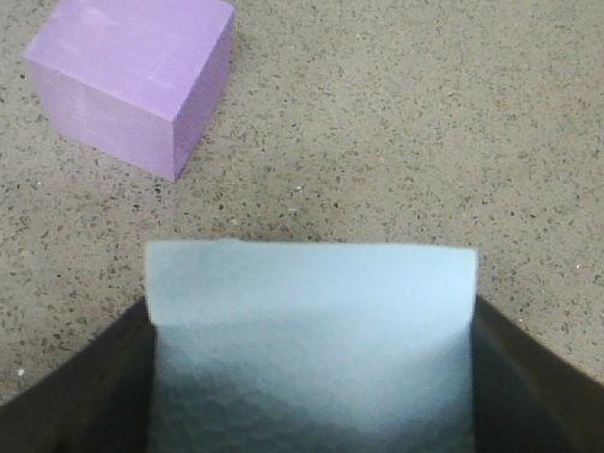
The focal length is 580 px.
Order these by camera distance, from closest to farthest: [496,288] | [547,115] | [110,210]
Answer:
[110,210] < [496,288] < [547,115]

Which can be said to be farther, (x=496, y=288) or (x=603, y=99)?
(x=603, y=99)

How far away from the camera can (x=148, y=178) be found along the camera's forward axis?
10.56 inches

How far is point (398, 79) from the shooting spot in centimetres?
31.4

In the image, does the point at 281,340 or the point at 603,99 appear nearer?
the point at 281,340

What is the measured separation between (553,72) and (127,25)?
0.791ft

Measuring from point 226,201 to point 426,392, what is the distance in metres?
0.18

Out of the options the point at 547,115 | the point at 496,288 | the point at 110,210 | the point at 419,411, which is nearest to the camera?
the point at 419,411

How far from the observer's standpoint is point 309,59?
1.005ft

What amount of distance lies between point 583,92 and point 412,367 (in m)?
0.29

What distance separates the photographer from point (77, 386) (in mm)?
83

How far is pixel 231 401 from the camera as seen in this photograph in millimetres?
101

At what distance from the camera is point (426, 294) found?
10.4cm

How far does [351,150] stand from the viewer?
0.965 feet

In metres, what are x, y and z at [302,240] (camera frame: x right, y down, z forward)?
(0.000, 0.007, 0.274)

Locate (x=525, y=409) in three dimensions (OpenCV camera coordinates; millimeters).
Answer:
(31, 25, 83)

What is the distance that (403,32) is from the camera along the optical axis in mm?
325

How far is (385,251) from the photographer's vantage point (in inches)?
4.12

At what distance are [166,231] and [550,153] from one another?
20.7 centimetres

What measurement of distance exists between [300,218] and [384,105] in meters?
0.08

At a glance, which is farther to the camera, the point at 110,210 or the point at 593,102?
the point at 593,102

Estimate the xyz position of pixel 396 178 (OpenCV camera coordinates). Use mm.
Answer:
(48, -24, 294)

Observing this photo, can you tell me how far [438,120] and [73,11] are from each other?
0.18 metres
